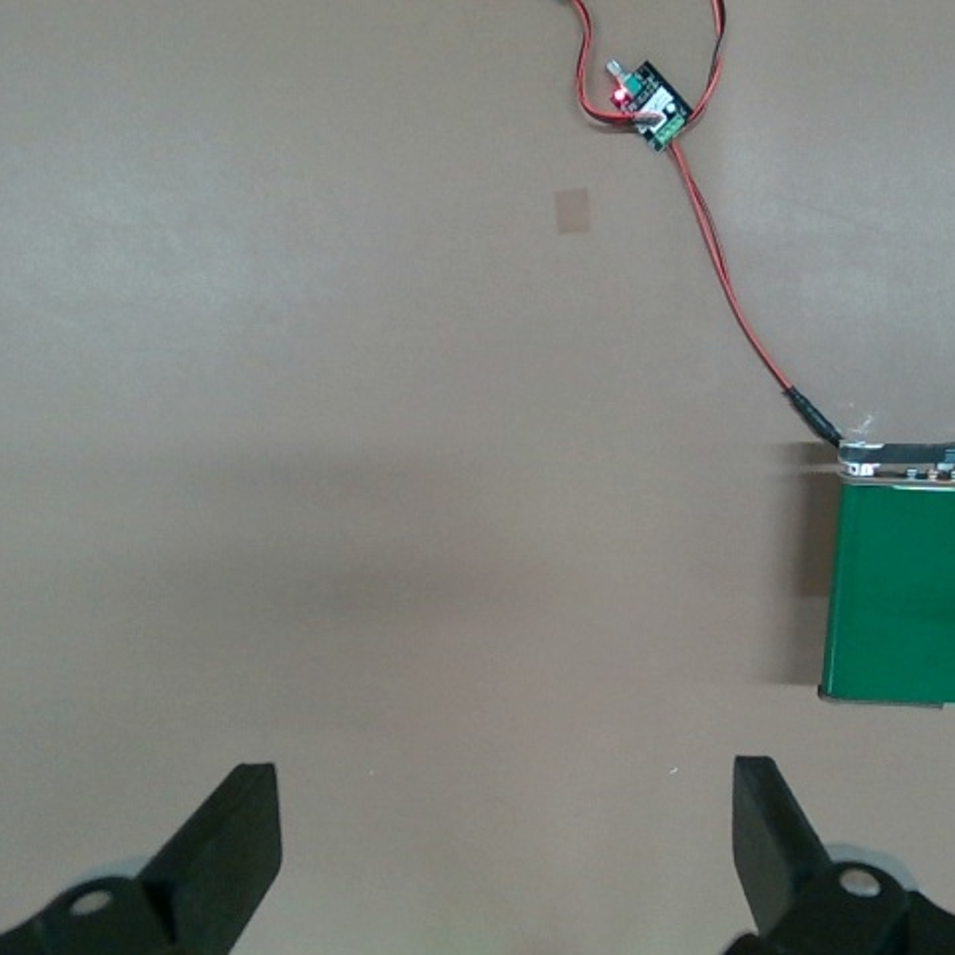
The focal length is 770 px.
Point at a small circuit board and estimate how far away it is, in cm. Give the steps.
Pixel: (643, 94)
Edges: (614, 61), (678, 135)
Apparent size = sqrt((678 - 614)**2 + (135 - 61)**2) = 98 px
Real size ~ 6.7 cm
Depth = focal length * real size / apparent size = 770 * 6.7 / 98 = 52.6 cm
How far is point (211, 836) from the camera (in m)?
0.122
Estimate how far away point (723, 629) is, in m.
0.595
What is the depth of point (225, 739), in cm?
64.2
